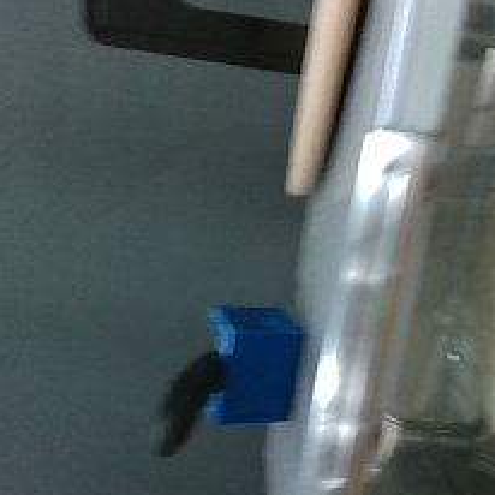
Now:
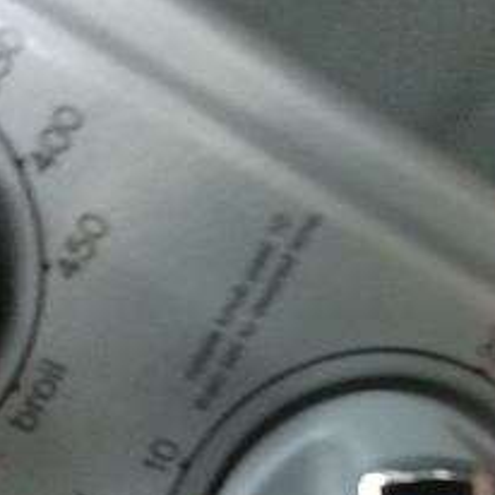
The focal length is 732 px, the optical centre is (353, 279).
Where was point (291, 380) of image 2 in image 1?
out of view
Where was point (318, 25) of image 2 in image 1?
out of view
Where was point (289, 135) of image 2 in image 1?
out of view
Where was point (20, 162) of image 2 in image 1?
out of view
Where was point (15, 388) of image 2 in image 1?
out of view
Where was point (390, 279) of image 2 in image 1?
out of view
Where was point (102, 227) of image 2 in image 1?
out of view
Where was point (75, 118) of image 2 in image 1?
out of view
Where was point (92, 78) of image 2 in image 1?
out of view
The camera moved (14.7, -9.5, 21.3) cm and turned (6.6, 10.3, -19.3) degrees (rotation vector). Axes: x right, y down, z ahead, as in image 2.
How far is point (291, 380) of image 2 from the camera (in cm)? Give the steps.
Same point in image 1: out of view, so can't triangulate
Depth by eye ≈ 7.2 cm
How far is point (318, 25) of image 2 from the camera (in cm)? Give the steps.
Same point in image 1: out of view, so can't triangulate
Depth by eye ≈ 32.7 cm
